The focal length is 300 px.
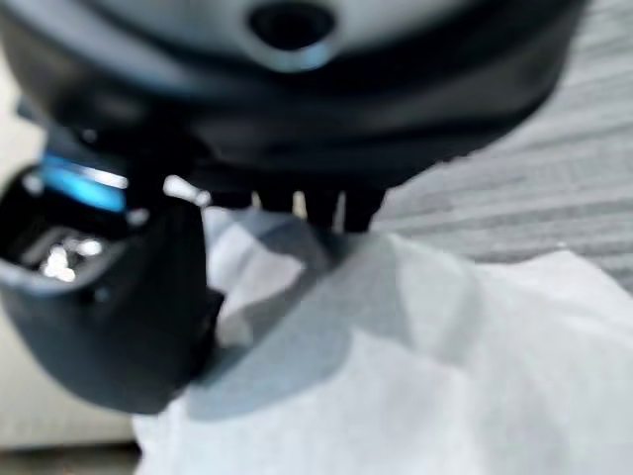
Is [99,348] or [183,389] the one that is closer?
[99,348]

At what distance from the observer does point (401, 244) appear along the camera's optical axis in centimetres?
13.7

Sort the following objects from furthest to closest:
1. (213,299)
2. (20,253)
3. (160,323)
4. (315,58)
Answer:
(213,299), (160,323), (20,253), (315,58)

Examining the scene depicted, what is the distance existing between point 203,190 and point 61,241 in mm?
37

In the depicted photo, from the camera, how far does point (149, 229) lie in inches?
3.16

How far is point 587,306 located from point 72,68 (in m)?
0.210

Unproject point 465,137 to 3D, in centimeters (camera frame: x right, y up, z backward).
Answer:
(3.2, 2.3, -6.2)

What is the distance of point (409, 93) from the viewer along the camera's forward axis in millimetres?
51

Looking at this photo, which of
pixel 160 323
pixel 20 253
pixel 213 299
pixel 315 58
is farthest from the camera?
pixel 213 299

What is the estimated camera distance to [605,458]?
93mm

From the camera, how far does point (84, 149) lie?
0.222 ft

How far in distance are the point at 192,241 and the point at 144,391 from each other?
0.053 metres

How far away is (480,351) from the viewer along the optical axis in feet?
0.385

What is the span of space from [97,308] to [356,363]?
88 mm

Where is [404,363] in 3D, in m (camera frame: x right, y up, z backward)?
(0.034, -0.044, -0.114)

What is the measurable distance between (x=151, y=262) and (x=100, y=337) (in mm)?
23

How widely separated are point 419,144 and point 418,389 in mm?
89

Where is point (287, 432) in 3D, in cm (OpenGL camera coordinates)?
(-1.0, -7.0, -11.3)

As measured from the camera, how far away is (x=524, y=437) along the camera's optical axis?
10.1cm

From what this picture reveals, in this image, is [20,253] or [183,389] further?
[183,389]

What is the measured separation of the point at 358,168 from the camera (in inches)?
2.87

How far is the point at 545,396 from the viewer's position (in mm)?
109

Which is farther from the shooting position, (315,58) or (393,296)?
(393,296)
